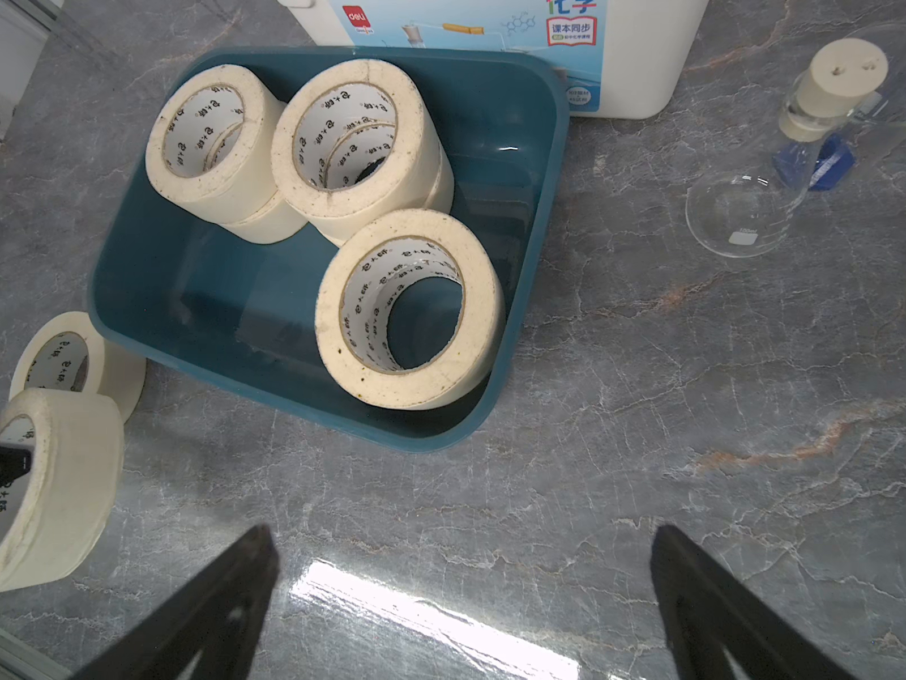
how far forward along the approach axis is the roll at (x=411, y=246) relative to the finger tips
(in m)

0.181 m

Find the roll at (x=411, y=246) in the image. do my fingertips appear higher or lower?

Lower

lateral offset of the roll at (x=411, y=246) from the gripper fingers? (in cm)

Left: 3.2 cm

